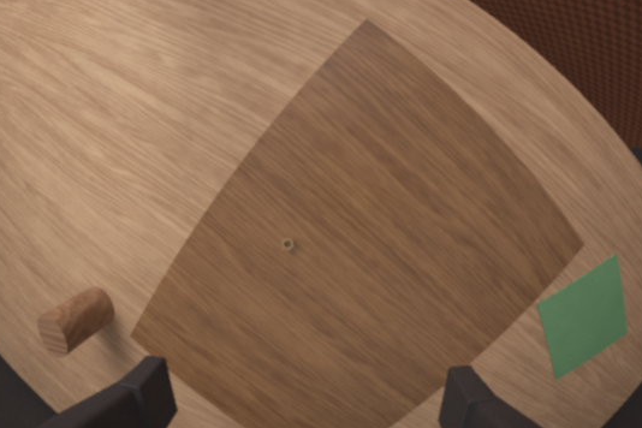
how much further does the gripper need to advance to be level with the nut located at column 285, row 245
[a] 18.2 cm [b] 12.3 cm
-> [a]
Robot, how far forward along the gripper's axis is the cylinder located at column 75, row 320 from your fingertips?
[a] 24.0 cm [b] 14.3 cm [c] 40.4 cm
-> [b]
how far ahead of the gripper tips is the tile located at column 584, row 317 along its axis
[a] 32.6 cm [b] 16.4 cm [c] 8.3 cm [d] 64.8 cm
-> [b]
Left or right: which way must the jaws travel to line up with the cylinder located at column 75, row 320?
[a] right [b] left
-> [b]
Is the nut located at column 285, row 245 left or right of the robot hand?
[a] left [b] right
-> [a]
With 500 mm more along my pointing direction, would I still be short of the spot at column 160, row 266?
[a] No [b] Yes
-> [a]
